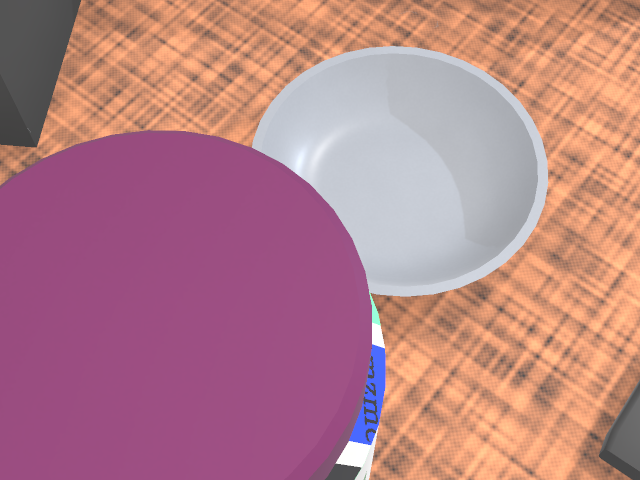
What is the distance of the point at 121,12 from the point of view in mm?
319

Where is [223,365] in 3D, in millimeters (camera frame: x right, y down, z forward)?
(-14, 18, 132)

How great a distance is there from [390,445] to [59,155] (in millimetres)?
133

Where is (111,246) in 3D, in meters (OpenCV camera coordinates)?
(-0.033, 0.001, 0.141)

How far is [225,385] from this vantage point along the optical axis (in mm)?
130

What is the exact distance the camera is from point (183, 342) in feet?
0.439

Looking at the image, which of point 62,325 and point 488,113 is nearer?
point 62,325

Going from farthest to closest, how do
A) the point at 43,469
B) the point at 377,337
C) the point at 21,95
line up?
the point at 21,95 → the point at 377,337 → the point at 43,469

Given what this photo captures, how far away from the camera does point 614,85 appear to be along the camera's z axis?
302 millimetres

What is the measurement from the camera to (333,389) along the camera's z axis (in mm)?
130

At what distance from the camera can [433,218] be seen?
27.3 cm

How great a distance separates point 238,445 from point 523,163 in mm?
170

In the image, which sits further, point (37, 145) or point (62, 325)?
point (37, 145)

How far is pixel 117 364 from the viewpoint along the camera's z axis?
5.20 inches

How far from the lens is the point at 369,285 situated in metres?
0.247

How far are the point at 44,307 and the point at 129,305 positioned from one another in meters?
0.013

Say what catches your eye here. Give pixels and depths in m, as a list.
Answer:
- bowl (413, 163): 0.283 m

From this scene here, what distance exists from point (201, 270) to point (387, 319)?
130mm
